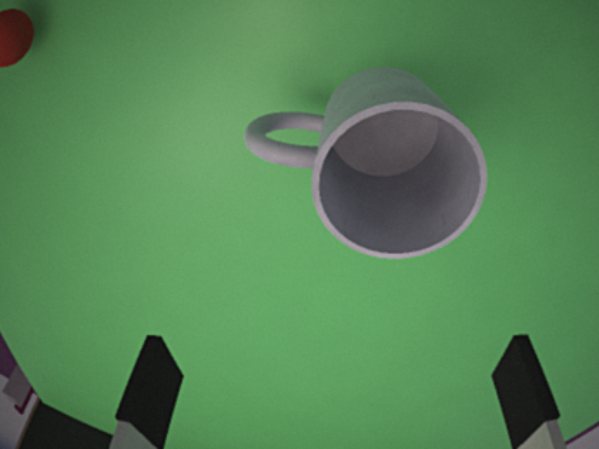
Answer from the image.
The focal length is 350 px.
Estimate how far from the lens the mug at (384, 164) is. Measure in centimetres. approximately 21.8cm
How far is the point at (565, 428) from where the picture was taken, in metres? approximately 0.457m
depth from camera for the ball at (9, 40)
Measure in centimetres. approximately 15.7cm
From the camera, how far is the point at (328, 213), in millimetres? approximately 155mm
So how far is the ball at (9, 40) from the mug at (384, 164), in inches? approximately 10.7in
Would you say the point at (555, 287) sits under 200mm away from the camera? nope
